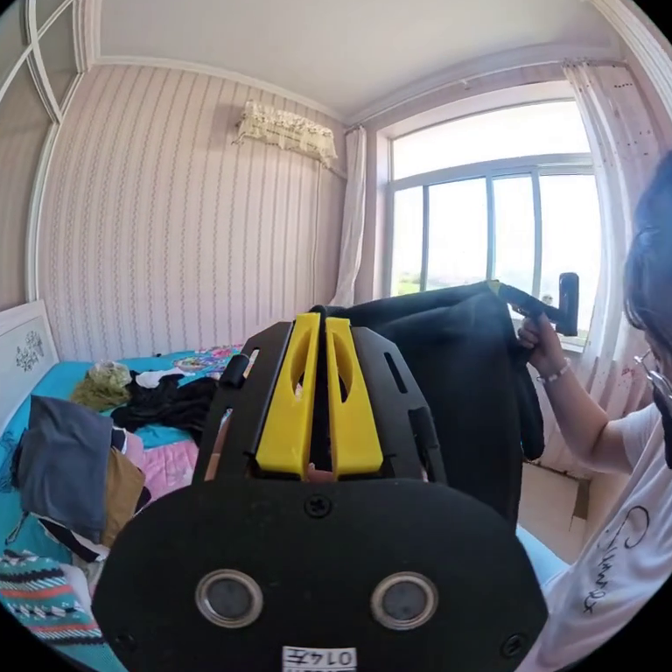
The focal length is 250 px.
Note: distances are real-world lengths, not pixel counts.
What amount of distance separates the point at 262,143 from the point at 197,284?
1502 mm

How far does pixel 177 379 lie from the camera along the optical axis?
1.332m

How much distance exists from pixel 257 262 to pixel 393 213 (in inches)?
62.29

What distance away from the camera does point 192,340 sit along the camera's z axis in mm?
1911

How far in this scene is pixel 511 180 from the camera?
1585mm

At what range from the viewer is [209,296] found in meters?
1.941

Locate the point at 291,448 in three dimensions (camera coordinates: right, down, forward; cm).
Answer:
(-1.2, 3.2, 6.6)

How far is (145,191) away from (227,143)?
33.92 inches

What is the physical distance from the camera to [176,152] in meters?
1.408

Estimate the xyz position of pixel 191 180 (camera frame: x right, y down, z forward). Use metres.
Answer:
(-1.213, -1.276, 1.573)

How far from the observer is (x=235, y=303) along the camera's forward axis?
83.18 inches

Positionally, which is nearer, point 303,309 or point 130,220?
point 130,220

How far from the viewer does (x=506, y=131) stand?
1467mm

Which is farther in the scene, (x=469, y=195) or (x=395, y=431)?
(x=469, y=195)

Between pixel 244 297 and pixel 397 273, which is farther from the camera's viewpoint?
pixel 397 273

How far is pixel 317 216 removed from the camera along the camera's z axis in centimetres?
245.8

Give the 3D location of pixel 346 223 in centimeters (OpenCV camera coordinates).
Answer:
(11.8, -123.2, 252.8)

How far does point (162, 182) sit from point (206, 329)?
132.2 cm

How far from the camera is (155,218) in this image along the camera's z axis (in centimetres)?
148.0

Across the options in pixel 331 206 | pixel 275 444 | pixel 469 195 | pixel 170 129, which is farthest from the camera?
pixel 331 206

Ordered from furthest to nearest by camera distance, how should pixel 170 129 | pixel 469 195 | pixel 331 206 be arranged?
pixel 331 206 → pixel 469 195 → pixel 170 129

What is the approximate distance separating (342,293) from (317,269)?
39.0 centimetres

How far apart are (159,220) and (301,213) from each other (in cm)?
138.6
